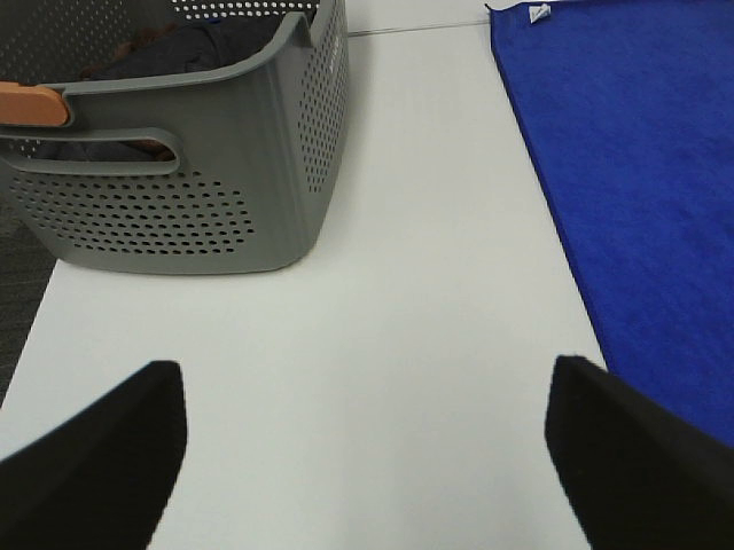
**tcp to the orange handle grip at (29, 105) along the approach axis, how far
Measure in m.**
0.229

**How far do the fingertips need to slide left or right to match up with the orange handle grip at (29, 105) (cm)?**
left by 18.5

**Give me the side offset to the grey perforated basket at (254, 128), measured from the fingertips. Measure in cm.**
left by 6.5

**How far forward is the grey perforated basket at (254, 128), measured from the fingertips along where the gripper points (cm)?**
25.2

